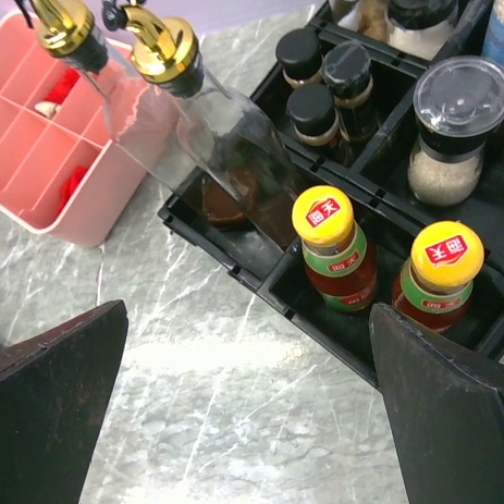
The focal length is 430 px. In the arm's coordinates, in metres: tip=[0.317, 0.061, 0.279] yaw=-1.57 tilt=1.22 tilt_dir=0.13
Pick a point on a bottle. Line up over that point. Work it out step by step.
Bottle: at (337, 250)
Where the gripper would land: (338, 361)
Error right in the picture ≈ 0.017 m
Error up in the picture ≈ 0.055 m
Picture right, in the arm's axes = (cos(yaw), sin(yaw)) = (cos(-1.57), sin(-1.57)) = (0.001, -1.000)
Picture up, in the arm's axes = (-sin(yaw), cos(yaw)) = (1.000, 0.001)
Move = error right · picture right + error up · picture up = 0.017 · (0.001, -1.000) + 0.055 · (1.000, 0.001) = (0.055, -0.017) m
Goal = tip + move = (0.317, 0.061) + (0.055, -0.017) = (0.372, 0.044) m
Distance to move = √(0.055² + (-0.017)²) = 0.058 m
Lined up before moving (within 0.02 m)? 0.058 ≥ 0.02, so no
